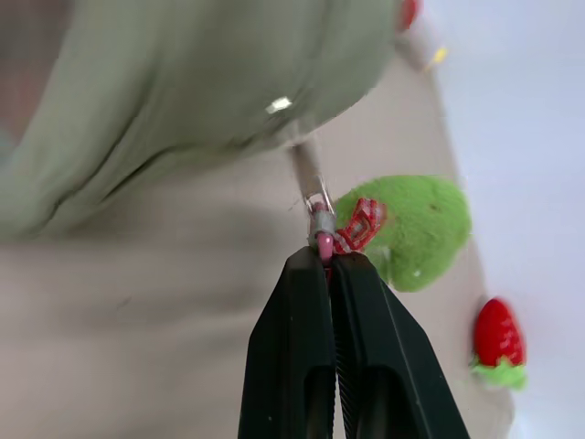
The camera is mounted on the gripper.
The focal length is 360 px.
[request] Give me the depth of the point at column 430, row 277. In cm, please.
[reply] 13.2
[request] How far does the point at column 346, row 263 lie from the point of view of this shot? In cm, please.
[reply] 8.7
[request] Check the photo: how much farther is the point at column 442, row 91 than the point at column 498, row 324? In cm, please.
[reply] 11.5
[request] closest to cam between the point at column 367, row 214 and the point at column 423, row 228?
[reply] point at column 367, row 214
